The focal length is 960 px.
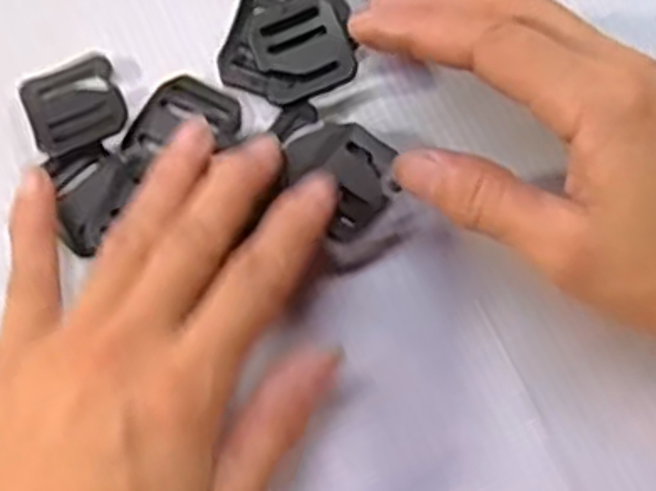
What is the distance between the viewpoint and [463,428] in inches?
11.13

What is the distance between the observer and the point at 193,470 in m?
0.238

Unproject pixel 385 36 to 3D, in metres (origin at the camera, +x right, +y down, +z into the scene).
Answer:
(0.017, -0.061, 0.278)

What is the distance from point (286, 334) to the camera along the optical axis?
292 mm

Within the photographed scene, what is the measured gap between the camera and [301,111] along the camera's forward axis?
0.311 m

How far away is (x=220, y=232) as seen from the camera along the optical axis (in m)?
0.270

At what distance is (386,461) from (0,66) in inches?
7.21

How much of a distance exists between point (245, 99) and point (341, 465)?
12.2cm

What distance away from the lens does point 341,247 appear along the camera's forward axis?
0.300m

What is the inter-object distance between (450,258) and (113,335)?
111mm

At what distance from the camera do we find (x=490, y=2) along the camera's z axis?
0.279 meters

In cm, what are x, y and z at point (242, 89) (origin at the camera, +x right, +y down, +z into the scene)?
(-2.8, -5.2, 31.5)

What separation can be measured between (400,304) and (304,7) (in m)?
0.103

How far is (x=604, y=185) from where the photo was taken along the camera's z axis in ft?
0.823

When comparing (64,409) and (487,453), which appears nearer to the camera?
(64,409)

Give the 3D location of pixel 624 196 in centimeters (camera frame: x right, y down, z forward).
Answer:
(7.7, -1.3, 24.7)

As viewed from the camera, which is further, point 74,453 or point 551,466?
point 551,466

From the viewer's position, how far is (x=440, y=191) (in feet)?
0.901

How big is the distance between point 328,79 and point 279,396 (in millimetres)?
105

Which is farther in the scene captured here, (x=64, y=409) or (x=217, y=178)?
(x=217, y=178)
